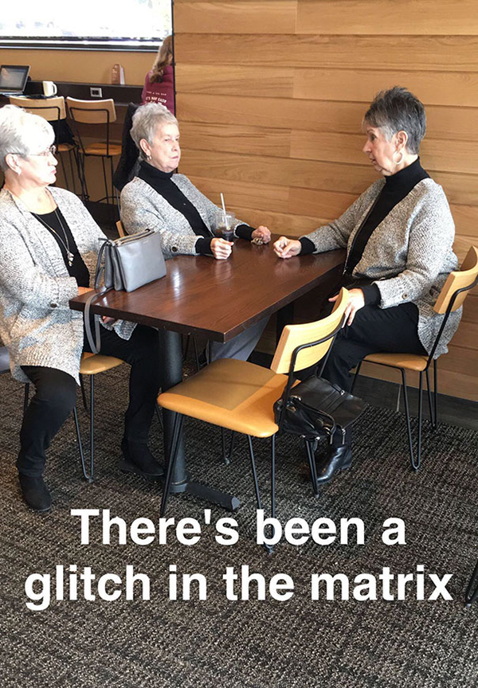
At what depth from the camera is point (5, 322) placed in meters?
2.39

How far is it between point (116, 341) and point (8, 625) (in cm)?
101

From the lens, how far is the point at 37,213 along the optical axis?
2391 millimetres

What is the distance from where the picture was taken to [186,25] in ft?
9.72

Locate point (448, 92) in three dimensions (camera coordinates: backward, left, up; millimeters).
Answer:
(-2512, -775, 928)

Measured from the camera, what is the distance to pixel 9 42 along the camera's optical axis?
282 inches

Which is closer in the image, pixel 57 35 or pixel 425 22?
pixel 425 22

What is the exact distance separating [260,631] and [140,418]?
943 millimetres

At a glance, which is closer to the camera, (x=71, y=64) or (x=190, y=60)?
(x=190, y=60)

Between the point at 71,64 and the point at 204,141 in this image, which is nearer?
the point at 204,141

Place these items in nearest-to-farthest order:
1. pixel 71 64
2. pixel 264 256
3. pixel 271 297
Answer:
pixel 271 297
pixel 264 256
pixel 71 64

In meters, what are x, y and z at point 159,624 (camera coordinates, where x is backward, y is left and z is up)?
(-1.87, 0.22, -0.77)

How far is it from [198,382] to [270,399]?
255 millimetres

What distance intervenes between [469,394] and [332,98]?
1.35m

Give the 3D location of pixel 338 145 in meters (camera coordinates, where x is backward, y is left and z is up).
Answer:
(-2.80, -0.41, 0.82)

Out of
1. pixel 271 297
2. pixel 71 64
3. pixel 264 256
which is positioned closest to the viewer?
pixel 271 297

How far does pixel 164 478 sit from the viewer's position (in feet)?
8.08

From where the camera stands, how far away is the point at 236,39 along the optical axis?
2859 millimetres

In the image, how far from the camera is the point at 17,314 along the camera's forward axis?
237 centimetres

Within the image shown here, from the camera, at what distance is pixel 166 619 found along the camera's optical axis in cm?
189

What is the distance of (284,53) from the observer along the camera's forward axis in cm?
278

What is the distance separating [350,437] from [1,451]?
4.50 ft

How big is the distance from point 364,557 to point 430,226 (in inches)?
45.3
